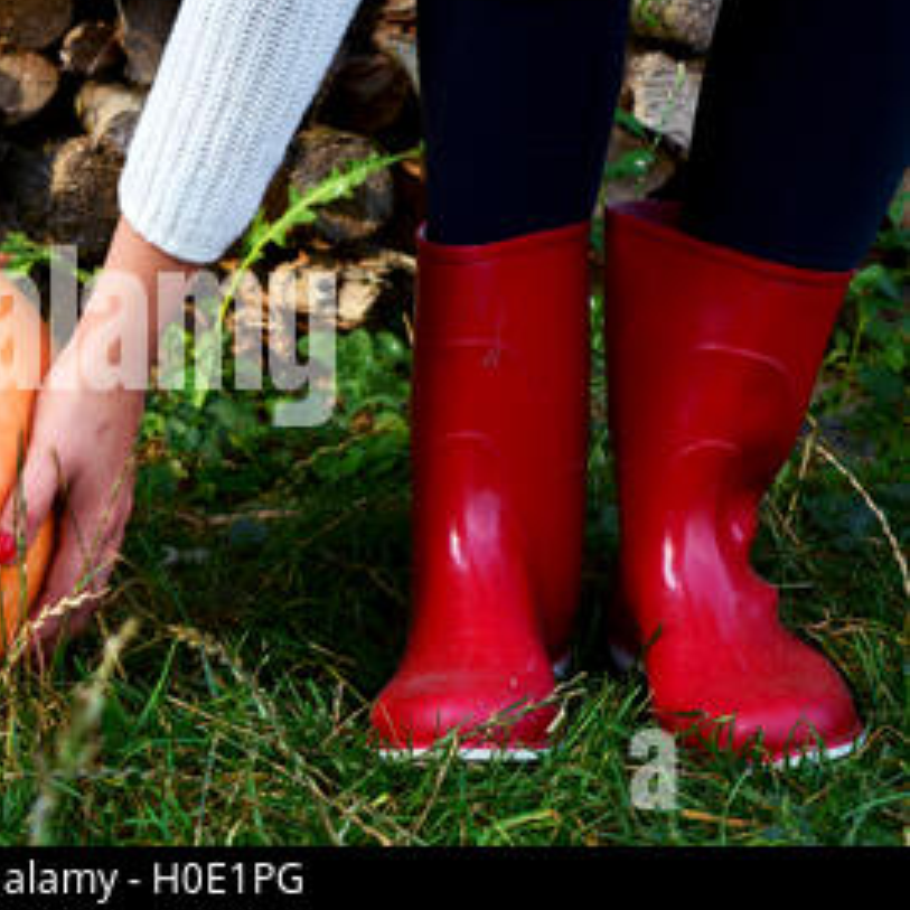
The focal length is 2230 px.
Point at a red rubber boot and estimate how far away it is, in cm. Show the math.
Position in the image: (713, 478)
Opposite edges: (673, 209), (740, 747)
Size in the image = sqrt((740 - 673)**2 + (747 - 209)**2) = 542 px
Actual size ~ 32.0 cm
Distance from the camera = focal length * actual size / size in the image = 2230 * 32.0 / 542 = 131.7 cm
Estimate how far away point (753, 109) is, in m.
1.291
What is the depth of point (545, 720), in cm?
128.3
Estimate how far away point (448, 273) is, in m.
1.322
